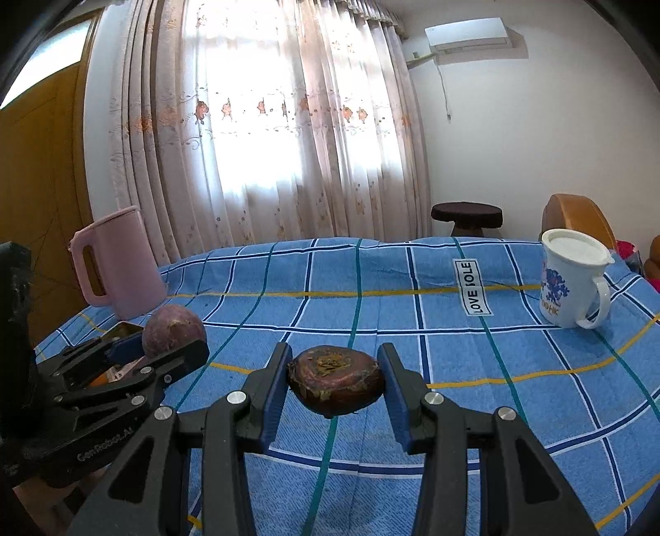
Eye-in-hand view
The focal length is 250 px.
camera range to the pink jug at pixel (115, 264) - 0.359m.
closer to viewer the dark stool at pixel (466, 217) vs the flat dark brown fruit at pixel (336, 379) - The flat dark brown fruit.
estimated depth of point (301, 141) - 1.256m.
